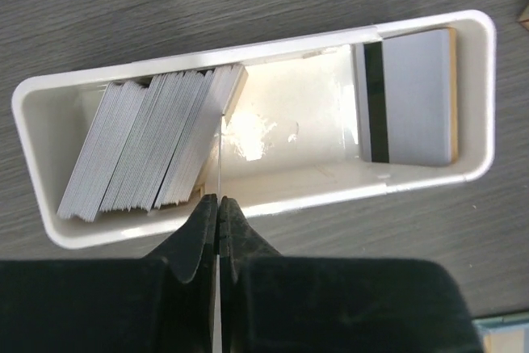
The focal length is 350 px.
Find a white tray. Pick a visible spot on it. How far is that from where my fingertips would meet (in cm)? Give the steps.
Where the fingertips would meet: pixel (215, 203), depth ≈ 14.9 cm
White tray: pixel (292, 167), depth ≈ 26.2 cm
Ahead = object depth − fingertip depth = 26.2 − 14.9 = 11.3 cm
Right of the fingertips ≈ 5.6 cm
Down from the fingertips ≈ -1.3 cm
Straight-line distance = √(ahead² + right² + down²) = √(11.3² + 5.6² + (-1.3)²) = 12.7 cm
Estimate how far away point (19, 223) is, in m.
0.261
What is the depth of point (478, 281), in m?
0.297
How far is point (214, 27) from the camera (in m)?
0.240
